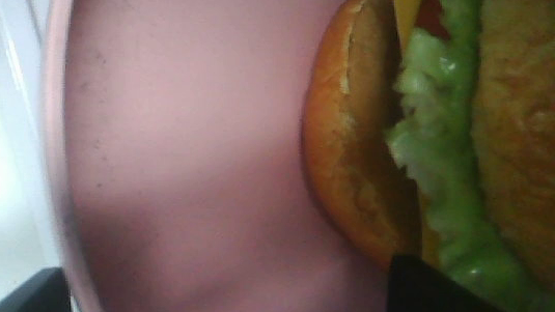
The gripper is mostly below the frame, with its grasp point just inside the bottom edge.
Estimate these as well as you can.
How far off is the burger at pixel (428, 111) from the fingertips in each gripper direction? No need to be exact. right 0.05 meters; up 0.04 meters; forward 0.02 meters
